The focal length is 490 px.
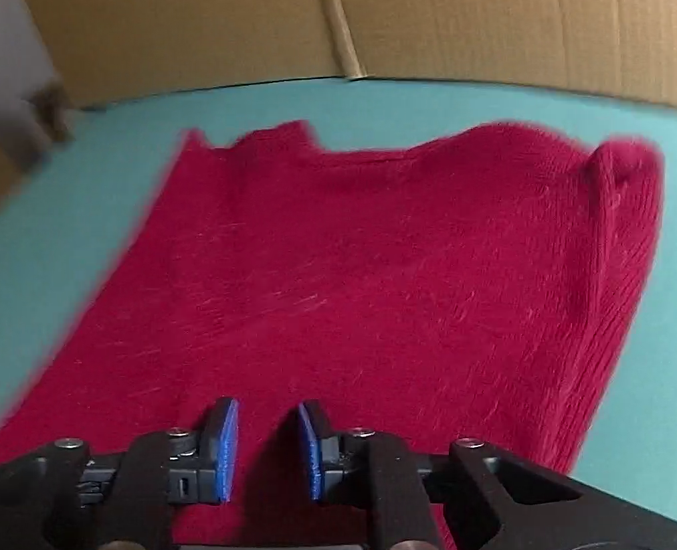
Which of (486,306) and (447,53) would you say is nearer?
(486,306)

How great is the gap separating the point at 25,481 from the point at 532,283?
16.3 cm

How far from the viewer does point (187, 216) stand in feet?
0.830

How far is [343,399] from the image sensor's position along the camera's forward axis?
0.500 ft

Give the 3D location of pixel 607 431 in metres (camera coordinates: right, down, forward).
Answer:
(0.090, 0.049, 0.141)

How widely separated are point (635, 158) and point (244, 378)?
0.625 feet

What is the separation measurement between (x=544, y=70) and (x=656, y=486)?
10.11 inches

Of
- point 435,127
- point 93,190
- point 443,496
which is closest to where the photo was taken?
point 443,496

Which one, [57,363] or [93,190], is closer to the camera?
[57,363]

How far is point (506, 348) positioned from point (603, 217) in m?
0.068

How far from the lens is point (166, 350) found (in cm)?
19.2

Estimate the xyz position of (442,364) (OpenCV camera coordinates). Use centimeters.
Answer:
(3.4, 2.9, 15.8)

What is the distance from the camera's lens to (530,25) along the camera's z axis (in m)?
0.271

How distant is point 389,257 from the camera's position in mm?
197

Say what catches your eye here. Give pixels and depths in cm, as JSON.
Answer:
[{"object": "dark red knitted sweater", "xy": [373, 280], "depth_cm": 18.8}]

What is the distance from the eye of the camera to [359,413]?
0.483 feet

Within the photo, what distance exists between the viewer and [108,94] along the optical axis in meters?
0.532

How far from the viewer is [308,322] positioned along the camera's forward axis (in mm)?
181
